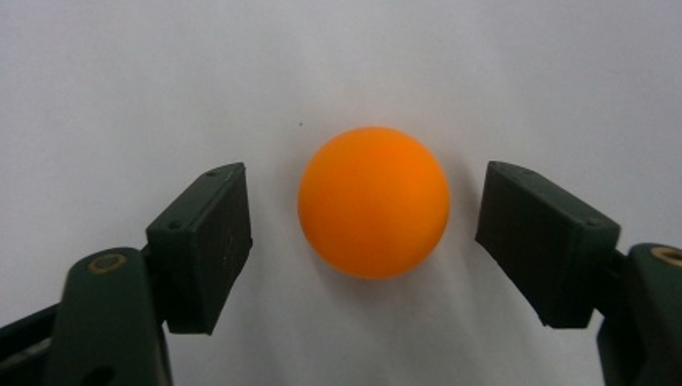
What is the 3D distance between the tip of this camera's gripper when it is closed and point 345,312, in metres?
0.03

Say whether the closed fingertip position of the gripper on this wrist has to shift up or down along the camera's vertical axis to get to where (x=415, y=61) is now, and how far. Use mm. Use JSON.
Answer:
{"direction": "up", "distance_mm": 49}

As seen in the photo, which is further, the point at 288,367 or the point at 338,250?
the point at 288,367

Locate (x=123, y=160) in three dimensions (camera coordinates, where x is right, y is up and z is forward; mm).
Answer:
(-75, 11, 120)

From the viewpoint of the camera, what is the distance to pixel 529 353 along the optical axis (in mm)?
112

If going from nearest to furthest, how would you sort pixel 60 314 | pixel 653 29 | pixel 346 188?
pixel 60 314
pixel 346 188
pixel 653 29

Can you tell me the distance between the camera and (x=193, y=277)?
0.07 metres

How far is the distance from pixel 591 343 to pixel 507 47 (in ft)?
0.32

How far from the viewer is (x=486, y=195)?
92 millimetres

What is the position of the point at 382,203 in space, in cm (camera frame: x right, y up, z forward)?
(1.0, -0.3, 8.3)

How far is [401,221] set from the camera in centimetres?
8.3

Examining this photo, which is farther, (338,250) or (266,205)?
(266,205)

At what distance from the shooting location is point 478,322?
11.3 cm

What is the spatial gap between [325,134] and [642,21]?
4.15 inches

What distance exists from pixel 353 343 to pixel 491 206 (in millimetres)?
63

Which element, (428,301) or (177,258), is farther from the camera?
(428,301)

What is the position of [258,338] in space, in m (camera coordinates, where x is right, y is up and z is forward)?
(-0.028, -0.049, 0.118)

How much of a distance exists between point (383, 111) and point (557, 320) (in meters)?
0.07

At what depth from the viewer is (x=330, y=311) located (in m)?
0.12

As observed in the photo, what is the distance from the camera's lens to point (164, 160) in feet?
0.39

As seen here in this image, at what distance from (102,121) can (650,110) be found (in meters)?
0.18

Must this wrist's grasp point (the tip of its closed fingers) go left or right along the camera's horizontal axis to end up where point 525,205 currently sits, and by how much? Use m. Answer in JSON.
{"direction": "right", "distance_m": 0.032}

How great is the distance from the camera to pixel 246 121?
11.7 centimetres

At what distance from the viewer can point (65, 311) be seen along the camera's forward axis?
0.06 metres

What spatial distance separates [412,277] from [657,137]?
0.09m

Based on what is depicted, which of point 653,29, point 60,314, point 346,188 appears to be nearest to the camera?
point 60,314

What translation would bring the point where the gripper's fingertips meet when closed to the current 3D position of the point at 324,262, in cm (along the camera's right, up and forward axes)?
(-1.4, -1.7, 0.4)
